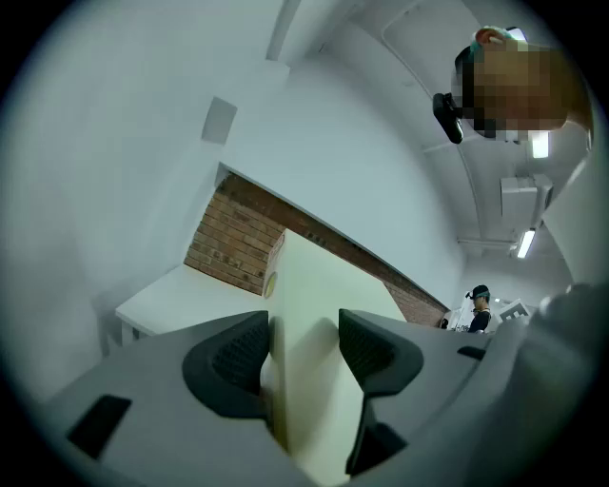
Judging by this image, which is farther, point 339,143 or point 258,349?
point 339,143

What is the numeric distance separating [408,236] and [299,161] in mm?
1359

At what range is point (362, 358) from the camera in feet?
0.207

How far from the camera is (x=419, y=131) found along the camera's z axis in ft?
4.603

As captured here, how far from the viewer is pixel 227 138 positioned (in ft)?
2.276

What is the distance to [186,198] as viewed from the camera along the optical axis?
58.9 cm

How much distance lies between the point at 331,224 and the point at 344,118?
933 mm

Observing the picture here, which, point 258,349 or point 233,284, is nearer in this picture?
point 258,349

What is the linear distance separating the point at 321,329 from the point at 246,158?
940 mm

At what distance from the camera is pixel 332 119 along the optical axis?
927mm

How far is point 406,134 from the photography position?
4.292 feet

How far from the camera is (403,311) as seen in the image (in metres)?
1.777

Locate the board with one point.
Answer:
(319, 286)

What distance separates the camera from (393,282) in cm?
158.9

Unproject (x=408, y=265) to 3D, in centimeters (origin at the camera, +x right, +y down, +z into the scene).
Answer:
(120.6, 26.5, 143.0)

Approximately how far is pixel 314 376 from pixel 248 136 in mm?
1052

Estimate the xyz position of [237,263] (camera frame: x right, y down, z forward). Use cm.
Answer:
(-45.6, 14.6, 93.5)

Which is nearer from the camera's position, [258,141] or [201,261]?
[258,141]
